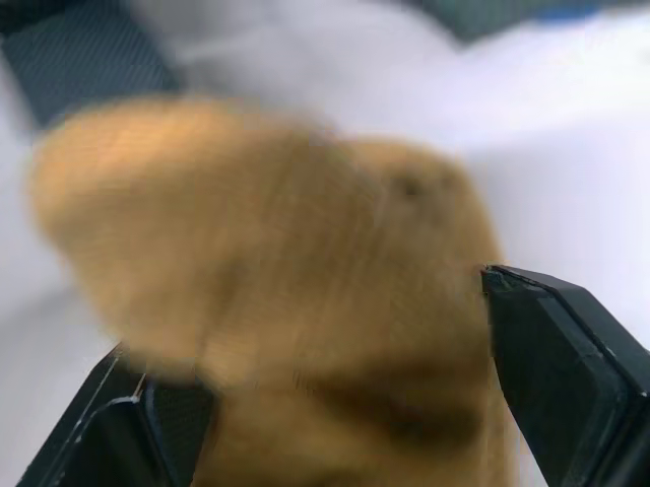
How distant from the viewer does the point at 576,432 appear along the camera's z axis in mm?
63

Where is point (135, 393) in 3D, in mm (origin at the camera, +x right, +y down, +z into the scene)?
(-29, 24, 62)

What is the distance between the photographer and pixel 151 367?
0.215 feet

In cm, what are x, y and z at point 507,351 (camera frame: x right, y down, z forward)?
(3.8, 2.2, 8.0)

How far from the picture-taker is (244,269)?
0.06 m

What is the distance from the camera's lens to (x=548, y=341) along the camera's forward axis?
7.0 centimetres

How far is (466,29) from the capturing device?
170 mm

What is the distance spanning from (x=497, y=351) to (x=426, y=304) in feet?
0.06

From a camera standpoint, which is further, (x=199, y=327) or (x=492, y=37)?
(x=492, y=37)

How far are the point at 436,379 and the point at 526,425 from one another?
18 mm

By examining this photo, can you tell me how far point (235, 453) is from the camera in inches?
3.07

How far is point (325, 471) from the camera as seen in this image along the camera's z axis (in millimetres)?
78

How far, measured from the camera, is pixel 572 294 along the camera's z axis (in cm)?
7.2

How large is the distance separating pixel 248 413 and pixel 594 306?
0.07 meters

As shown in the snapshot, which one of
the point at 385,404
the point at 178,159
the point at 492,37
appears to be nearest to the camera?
the point at 178,159

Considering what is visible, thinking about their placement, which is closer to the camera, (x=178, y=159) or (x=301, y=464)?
(x=178, y=159)

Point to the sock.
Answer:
(284, 255)

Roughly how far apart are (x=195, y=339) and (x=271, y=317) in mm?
13
